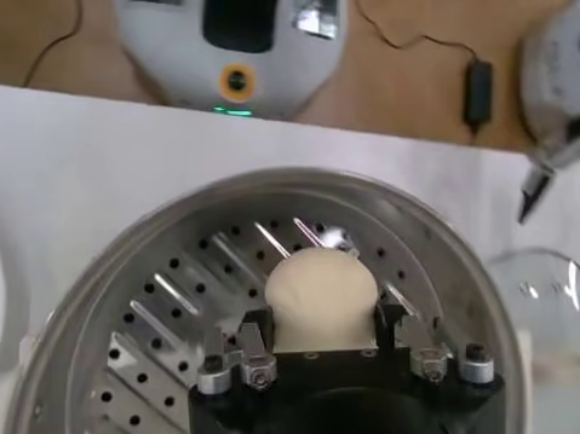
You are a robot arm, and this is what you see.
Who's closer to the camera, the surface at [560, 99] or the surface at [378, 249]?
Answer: The surface at [378, 249]
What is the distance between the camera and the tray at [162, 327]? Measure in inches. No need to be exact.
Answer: 11 inches
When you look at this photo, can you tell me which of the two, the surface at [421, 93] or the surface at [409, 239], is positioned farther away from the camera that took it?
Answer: The surface at [421, 93]
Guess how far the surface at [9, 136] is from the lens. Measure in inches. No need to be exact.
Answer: 15 inches
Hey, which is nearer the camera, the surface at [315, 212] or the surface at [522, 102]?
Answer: The surface at [315, 212]
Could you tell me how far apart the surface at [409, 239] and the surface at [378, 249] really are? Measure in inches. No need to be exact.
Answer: 1 inch
